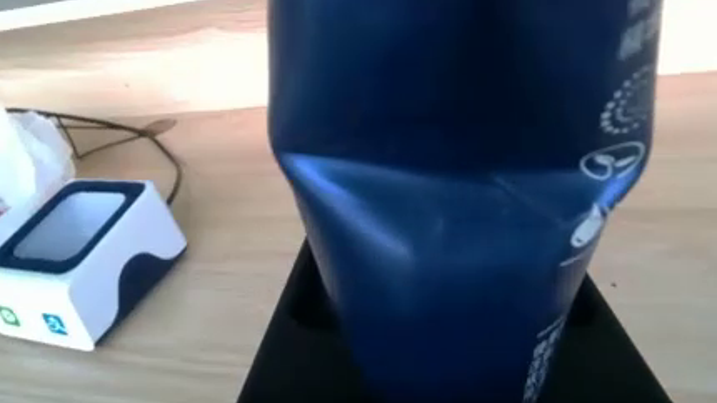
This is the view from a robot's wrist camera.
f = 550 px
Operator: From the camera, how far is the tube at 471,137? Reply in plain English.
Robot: That's 5.2 cm.
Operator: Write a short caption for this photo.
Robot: Blue package close up above a wooden surface
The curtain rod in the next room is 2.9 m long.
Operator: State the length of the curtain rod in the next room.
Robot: The curtain rod in the next room is 2.9 m long.
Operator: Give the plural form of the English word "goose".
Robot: Geese
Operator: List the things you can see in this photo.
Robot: A shiny dark blue package, a white and black box-shaped device, a dark cable, some white plastic and a light wooden surface are in view.
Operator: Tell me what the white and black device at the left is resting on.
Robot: The light wooden surface
